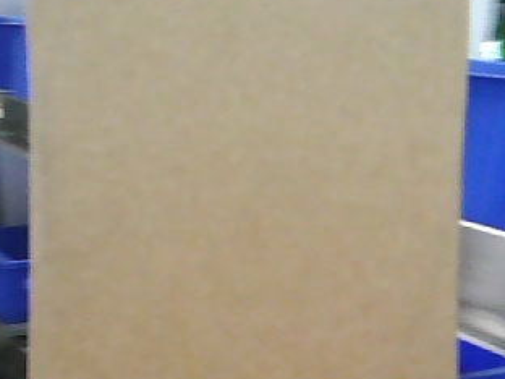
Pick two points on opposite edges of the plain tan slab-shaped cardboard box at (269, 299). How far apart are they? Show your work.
Real size: about 4.6 cm
Endpoints: (34, 299), (454, 299)
Apparent size = 454 - 34 = 420 px
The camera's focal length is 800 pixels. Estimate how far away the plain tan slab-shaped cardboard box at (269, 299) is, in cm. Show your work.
Distance = focal length * real size / apparent size = 800 * 4.6 / 420 = 8.8 cm
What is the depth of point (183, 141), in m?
0.085
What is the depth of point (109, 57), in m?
0.084
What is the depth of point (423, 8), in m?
0.085
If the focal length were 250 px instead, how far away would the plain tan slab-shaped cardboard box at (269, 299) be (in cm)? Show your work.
Distance = focal length * real size / apparent size = 250 * 4.6 / 420 = 2.7 cm
